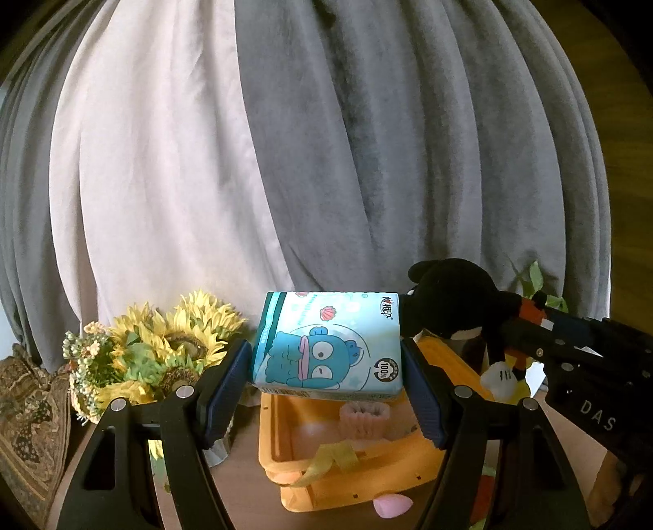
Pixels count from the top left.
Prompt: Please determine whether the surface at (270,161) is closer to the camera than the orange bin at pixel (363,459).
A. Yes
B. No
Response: B. No

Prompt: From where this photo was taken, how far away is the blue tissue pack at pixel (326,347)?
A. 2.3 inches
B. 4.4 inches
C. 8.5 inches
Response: B. 4.4 inches

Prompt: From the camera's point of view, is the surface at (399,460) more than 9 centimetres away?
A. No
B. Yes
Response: B. Yes

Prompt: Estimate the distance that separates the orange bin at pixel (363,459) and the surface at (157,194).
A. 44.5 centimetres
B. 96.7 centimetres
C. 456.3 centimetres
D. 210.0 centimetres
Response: A. 44.5 centimetres

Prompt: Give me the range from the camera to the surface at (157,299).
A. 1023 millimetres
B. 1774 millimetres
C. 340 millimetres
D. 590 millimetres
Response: C. 340 millimetres

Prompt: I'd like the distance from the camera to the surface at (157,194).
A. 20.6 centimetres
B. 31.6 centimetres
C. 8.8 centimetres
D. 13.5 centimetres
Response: B. 31.6 centimetres

